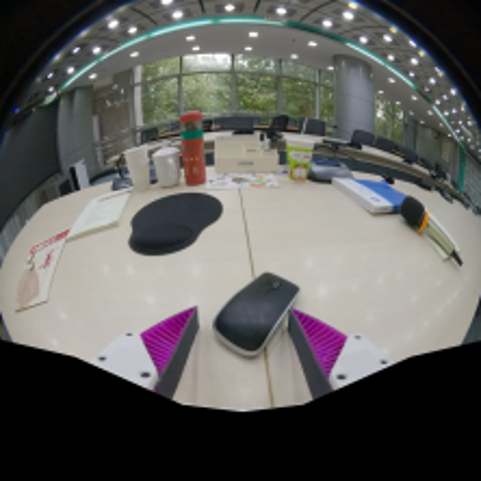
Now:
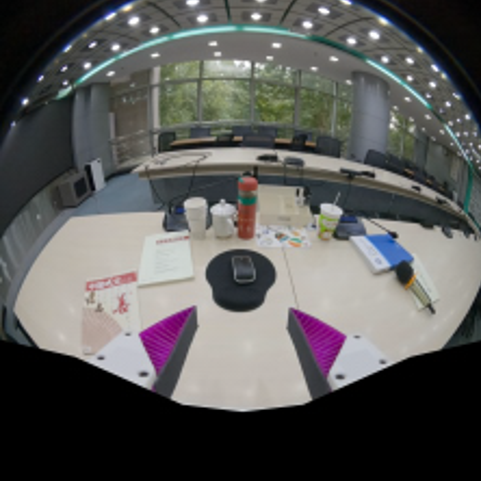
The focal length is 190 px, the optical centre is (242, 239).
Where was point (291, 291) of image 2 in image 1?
[243, 230]
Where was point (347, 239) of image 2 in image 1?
[329, 181]
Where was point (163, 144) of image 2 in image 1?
[145, 139]
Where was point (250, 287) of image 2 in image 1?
[179, 224]
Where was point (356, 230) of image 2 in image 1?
[340, 174]
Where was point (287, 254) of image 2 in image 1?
[243, 193]
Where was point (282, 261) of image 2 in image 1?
[236, 200]
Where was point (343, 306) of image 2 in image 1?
[330, 247]
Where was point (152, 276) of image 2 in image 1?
[80, 228]
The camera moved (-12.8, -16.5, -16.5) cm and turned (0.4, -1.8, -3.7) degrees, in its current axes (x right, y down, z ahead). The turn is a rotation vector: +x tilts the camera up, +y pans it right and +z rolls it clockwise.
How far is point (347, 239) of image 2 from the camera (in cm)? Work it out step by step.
In image 1: (329, 181)
Lens distortion: too large to triangulate
Depth by eye ≈ 72.1 cm
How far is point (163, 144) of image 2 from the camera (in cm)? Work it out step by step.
In image 1: (145, 139)
Lens distortion: too large to triangulate
Depth by eye ≈ 403.6 cm
